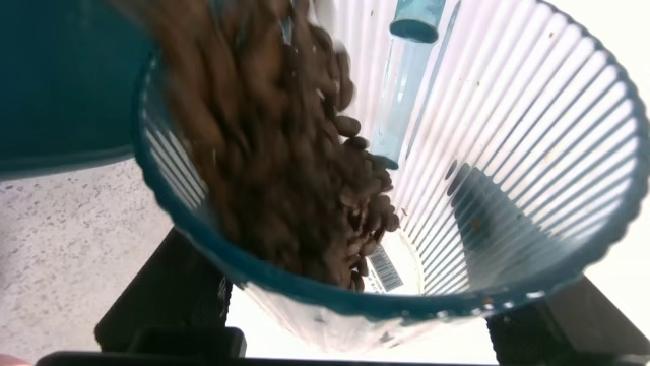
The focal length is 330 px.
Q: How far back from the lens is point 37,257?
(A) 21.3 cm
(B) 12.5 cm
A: (A) 21.3 cm
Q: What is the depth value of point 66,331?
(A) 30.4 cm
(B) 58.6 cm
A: (A) 30.4 cm
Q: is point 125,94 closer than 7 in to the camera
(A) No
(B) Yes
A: (B) Yes
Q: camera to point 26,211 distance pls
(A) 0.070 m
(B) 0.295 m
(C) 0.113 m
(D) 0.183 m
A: (D) 0.183 m
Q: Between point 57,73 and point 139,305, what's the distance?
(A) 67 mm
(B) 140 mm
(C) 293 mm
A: (A) 67 mm
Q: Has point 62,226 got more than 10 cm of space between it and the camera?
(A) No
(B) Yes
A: (B) Yes
